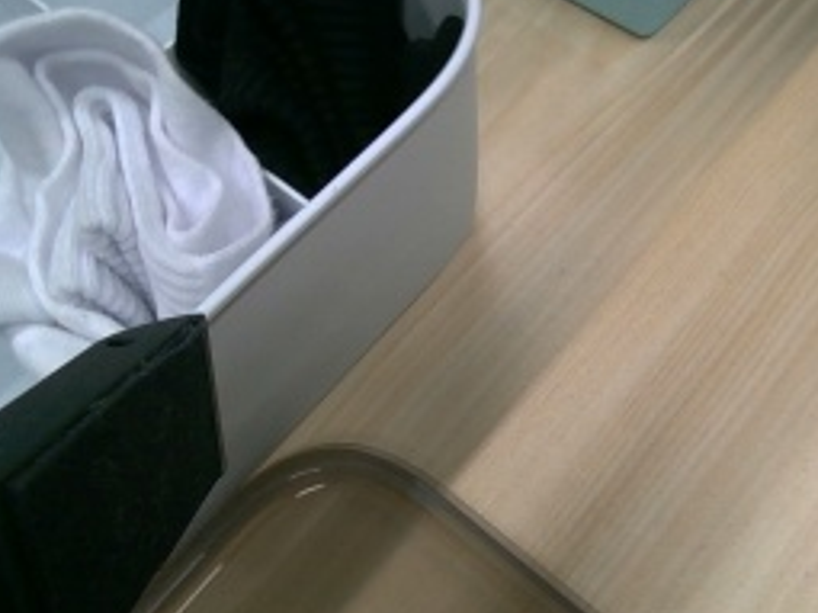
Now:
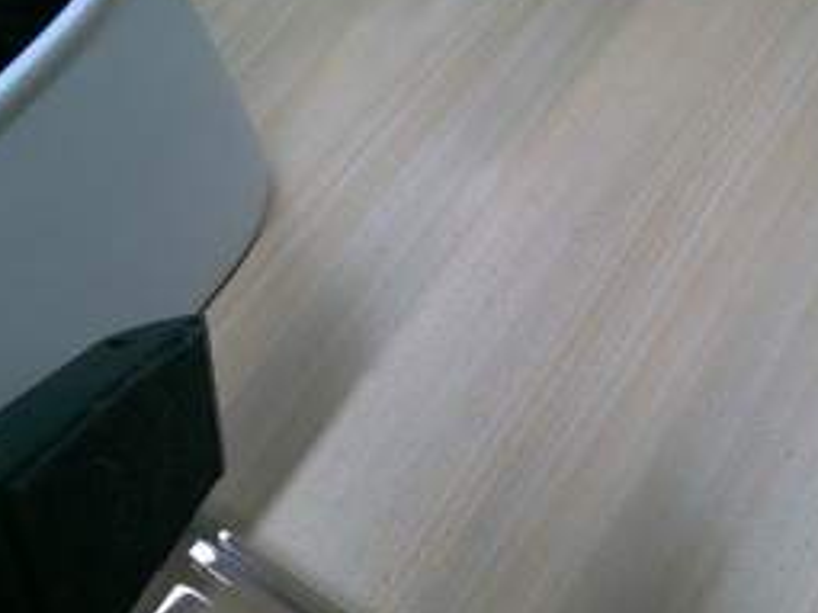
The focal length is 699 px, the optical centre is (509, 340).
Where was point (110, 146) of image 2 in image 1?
[422, 173]
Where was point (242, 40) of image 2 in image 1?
hidden
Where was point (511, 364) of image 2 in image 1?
[665, 375]
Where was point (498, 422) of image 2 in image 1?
[653, 420]
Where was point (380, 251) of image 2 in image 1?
[560, 271]
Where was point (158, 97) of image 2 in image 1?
[453, 139]
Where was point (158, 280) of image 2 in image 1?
[403, 275]
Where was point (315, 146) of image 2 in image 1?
[508, 176]
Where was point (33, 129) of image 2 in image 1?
[396, 161]
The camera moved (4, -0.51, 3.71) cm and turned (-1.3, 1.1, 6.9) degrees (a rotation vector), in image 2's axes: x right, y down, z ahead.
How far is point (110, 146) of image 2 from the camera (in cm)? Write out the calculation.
Match in image 1: (422, 173)
Lens distortion: small
Without the rotation = (422, 173) rotated by (1.3, -1.1, -6.9) degrees = (387, 168)
Shift in x = 387 - 110 = 277 px
Pixels from centre = 387 - 509 = -122 px
Depth = (focal length * move right - pixels from centre * move ahead) / shift = (699 * 4 - (-122) * 3.71) / 277 = (2796 - (-452.62)) / 277 = 3248.62 / 277 = 11.7 cm
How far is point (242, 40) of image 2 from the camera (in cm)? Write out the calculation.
Match in image 1: hidden, so can't triangulate
Depth by eye ≈ 19.9 cm
